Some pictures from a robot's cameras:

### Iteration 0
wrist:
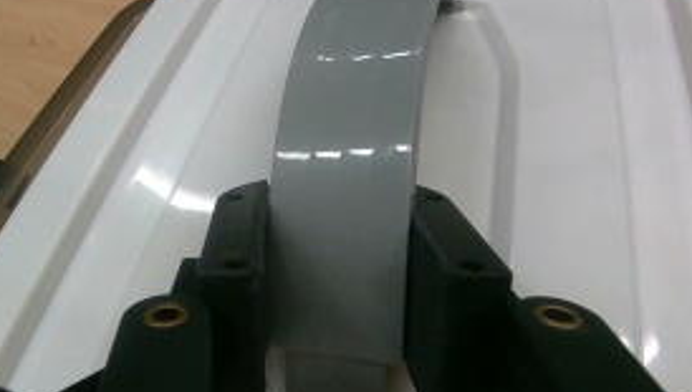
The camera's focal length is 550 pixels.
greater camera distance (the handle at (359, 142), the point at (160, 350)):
The handle at (359, 142)
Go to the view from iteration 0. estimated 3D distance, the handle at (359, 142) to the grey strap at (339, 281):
2.3 centimetres

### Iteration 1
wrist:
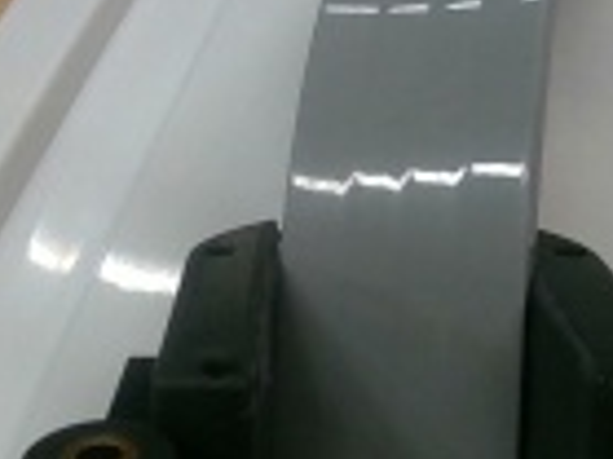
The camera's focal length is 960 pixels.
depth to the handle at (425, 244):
9.0 centimetres
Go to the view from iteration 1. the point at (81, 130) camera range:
15.3 centimetres
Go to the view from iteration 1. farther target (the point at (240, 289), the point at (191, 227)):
The point at (191, 227)

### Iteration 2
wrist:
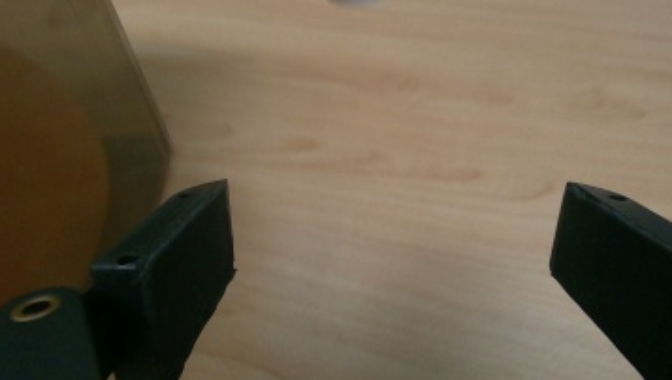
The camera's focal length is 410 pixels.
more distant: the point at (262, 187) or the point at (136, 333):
The point at (262, 187)

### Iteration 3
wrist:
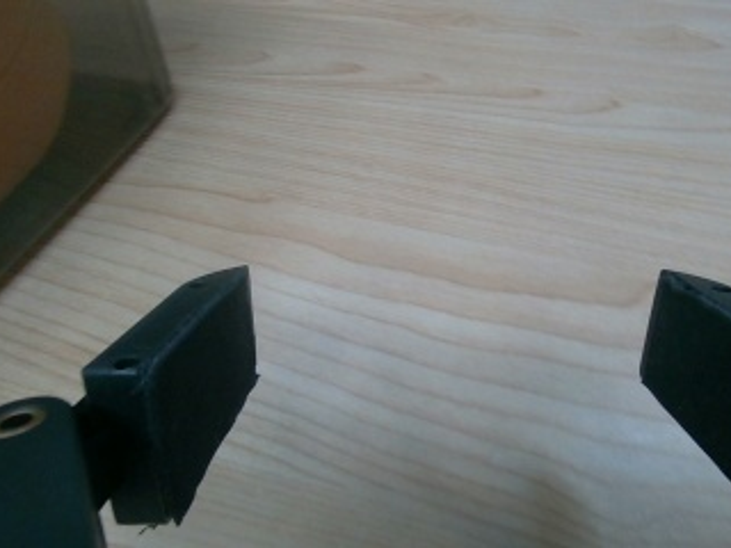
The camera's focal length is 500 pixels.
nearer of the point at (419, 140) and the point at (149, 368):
The point at (149, 368)
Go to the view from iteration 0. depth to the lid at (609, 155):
14.1 centimetres
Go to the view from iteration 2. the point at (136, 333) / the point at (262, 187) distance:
13.9 centimetres
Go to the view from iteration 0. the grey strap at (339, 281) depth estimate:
9.1 centimetres
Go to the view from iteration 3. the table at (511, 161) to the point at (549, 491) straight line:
12.1 centimetres
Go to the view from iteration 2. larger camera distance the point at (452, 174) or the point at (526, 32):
The point at (526, 32)
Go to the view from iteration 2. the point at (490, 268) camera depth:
16.5 centimetres
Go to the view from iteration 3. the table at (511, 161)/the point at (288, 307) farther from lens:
The table at (511, 161)
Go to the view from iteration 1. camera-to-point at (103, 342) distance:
11.8 centimetres
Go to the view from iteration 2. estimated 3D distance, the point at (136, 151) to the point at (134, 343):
15.4 centimetres
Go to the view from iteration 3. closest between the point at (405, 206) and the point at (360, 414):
The point at (360, 414)
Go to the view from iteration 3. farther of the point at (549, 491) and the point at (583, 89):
The point at (583, 89)
